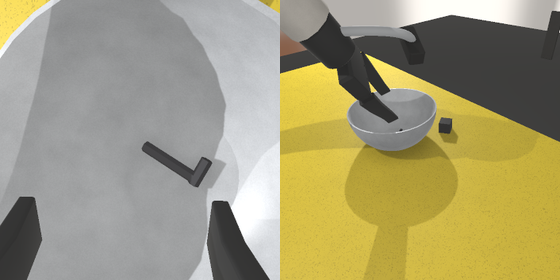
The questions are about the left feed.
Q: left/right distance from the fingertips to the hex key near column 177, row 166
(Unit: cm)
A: Right 2.8 cm
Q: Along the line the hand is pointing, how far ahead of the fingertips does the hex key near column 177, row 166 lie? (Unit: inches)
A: About 3.1 in
